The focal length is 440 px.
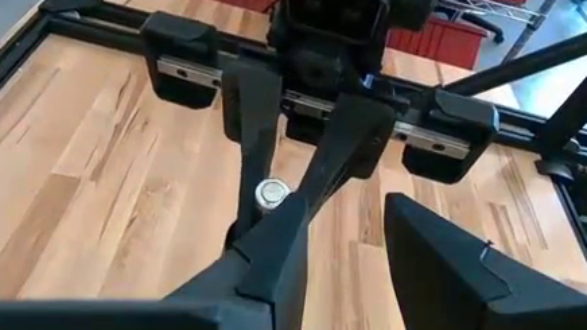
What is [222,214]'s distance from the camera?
44.2 centimetres

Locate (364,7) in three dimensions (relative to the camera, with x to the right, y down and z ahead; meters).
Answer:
(0.031, -0.070, 0.189)

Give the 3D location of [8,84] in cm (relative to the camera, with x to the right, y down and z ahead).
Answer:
(-31.4, -9.0, 48.6)

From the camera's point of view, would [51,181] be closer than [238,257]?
No

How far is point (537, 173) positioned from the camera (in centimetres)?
60.4

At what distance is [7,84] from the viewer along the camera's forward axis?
0.48m

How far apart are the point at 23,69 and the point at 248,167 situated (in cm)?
45.1

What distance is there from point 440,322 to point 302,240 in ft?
0.09

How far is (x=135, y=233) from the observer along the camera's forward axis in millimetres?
409

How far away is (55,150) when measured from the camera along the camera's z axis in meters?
0.45

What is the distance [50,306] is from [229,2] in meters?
1.28

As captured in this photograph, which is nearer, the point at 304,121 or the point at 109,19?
the point at 304,121

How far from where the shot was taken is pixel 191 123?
0.51m

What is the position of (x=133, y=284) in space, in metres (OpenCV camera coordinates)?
(-0.135, 0.101, 0.380)

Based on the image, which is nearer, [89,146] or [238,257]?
[238,257]

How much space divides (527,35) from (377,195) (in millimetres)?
891

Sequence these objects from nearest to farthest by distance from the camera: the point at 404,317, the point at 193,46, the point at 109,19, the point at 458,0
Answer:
the point at 404,317 < the point at 193,46 < the point at 109,19 < the point at 458,0

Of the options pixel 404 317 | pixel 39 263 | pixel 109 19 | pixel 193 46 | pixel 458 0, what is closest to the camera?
pixel 404 317

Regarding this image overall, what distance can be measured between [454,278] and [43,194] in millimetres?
429

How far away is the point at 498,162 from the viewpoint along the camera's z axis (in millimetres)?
600

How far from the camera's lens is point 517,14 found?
3.572 feet

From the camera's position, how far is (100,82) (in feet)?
1.71

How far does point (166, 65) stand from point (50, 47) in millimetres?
390
